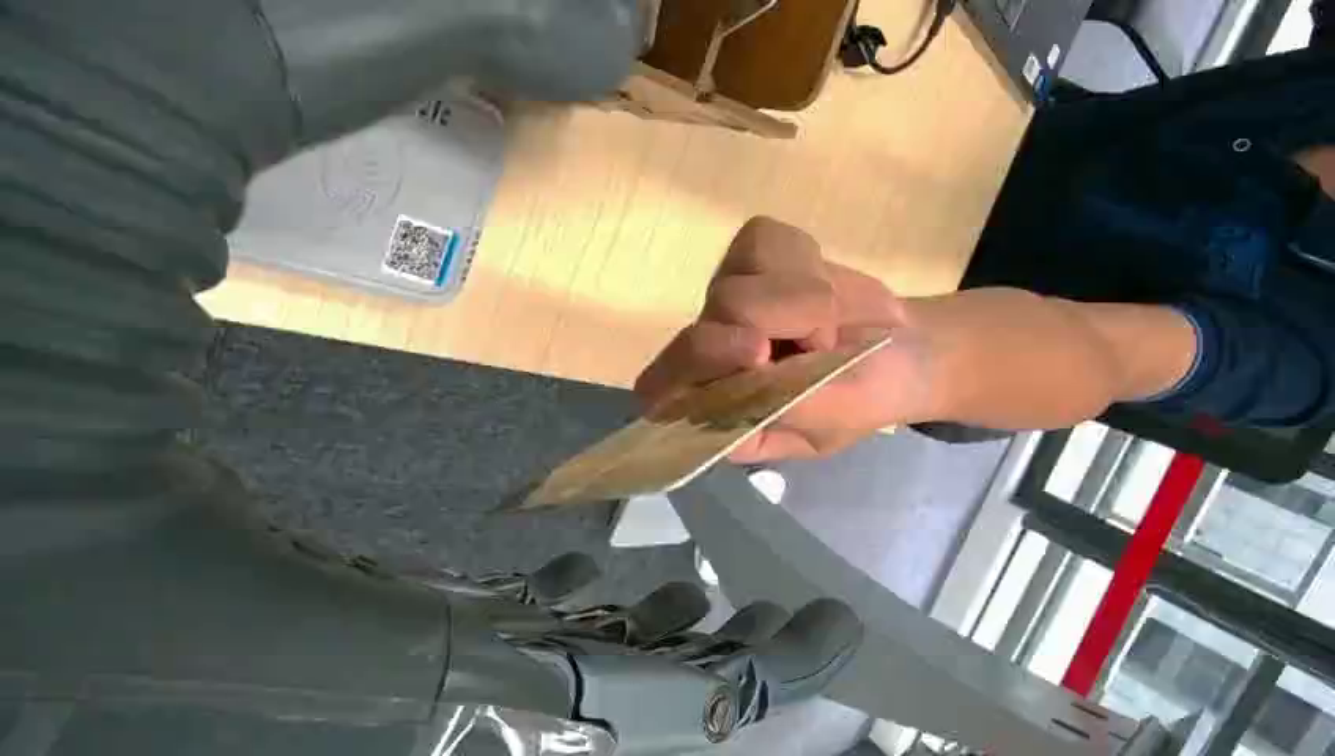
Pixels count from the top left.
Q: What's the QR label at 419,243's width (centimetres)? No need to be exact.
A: I'd say 2 cm.
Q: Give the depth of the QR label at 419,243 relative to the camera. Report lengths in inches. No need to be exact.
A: Around 10 in.
